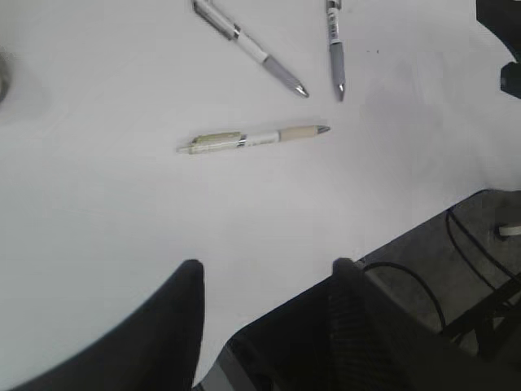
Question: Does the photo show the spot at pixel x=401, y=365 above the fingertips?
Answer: No.

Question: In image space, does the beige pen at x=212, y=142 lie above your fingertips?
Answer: Yes.

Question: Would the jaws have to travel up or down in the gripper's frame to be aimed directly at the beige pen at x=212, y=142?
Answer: Down.

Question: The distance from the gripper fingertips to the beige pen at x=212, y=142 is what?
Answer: 25.2 centimetres.

